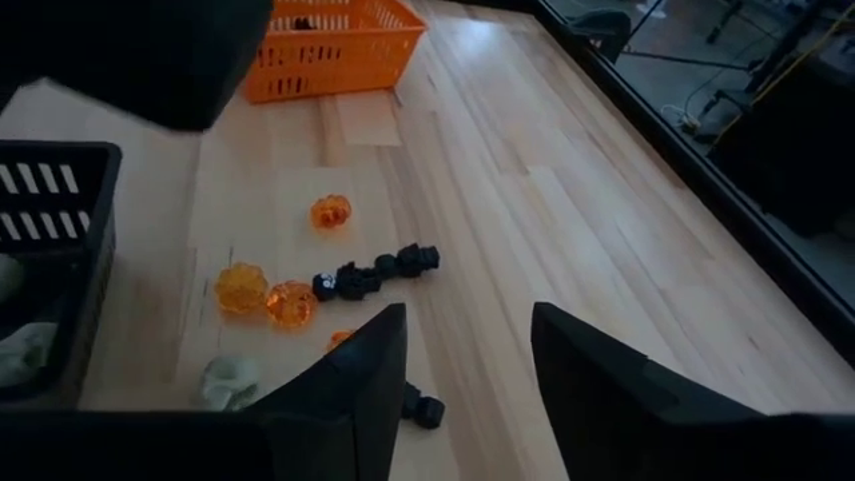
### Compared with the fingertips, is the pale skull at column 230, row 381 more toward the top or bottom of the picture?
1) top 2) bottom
2) bottom

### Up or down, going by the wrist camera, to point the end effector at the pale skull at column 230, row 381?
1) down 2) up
1) down

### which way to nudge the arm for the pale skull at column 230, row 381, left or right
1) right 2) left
2) left

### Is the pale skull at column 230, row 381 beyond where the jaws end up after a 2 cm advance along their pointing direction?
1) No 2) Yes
2) Yes

